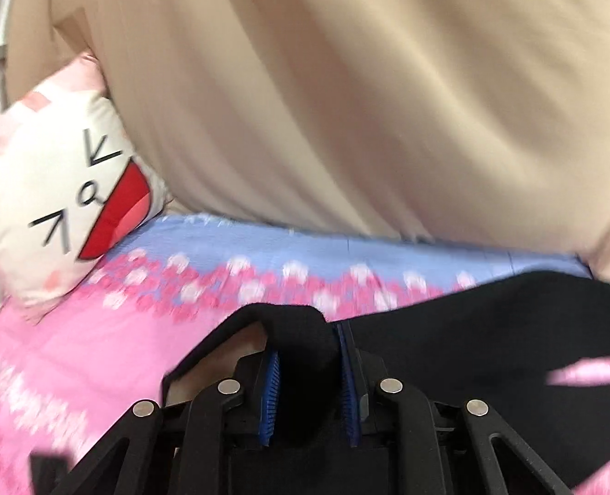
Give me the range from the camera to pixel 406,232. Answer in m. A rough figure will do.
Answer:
0.47m
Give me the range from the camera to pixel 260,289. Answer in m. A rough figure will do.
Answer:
0.40m
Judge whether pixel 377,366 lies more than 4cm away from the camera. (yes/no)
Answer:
Yes
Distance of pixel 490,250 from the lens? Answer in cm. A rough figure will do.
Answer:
49cm
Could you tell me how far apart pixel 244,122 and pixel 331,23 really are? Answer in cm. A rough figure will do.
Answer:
18cm
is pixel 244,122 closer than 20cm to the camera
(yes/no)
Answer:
No
